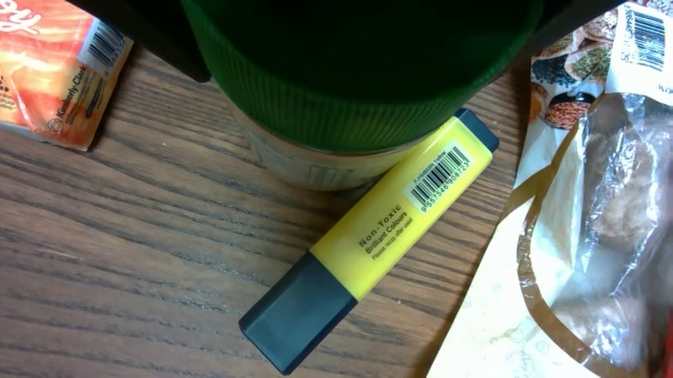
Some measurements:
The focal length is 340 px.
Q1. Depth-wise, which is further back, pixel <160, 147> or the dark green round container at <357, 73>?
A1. pixel <160, 147>

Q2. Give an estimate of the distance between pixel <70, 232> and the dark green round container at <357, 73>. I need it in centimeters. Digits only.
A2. 12.4

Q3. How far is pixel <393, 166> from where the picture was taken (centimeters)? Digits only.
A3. 12.4

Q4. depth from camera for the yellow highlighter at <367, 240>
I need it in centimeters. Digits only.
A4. 11.7

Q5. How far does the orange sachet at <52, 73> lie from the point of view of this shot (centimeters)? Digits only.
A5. 10.3

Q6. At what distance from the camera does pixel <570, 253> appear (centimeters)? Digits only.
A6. 12.2

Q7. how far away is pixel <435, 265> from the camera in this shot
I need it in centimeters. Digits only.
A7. 13.5

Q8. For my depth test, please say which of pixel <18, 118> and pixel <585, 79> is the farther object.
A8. pixel <585, 79>

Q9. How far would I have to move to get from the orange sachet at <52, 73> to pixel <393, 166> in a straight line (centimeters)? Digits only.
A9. 11.2

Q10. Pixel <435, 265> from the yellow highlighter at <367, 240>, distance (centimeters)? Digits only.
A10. 3.5

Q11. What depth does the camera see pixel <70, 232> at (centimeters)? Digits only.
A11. 12.0

